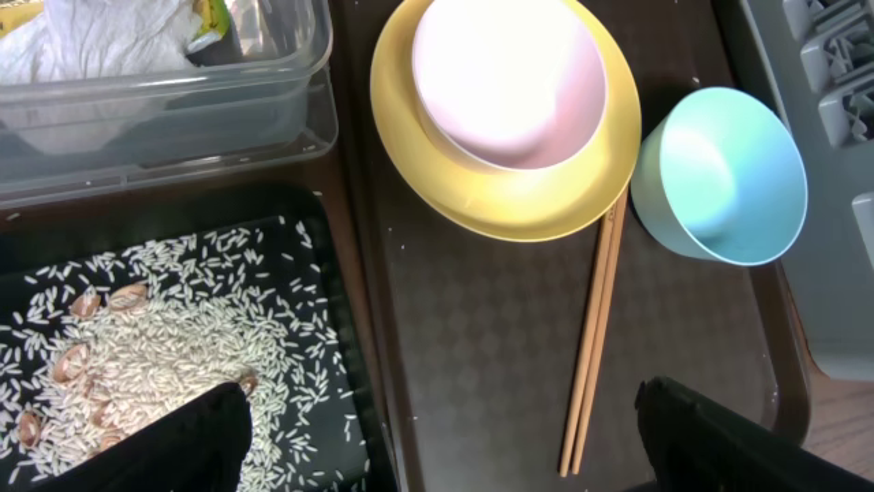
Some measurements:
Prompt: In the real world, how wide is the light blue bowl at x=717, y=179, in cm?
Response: Somewhere near 11.7cm.

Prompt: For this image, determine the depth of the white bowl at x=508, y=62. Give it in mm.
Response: Roughly 305mm from the viewpoint.

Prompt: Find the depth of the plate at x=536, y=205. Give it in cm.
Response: The camera is 29.6cm from the plate at x=536, y=205.

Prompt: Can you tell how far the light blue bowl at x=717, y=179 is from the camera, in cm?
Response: It's about 33.3cm away.

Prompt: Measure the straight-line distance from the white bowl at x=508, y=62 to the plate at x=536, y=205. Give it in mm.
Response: Close to 102mm.

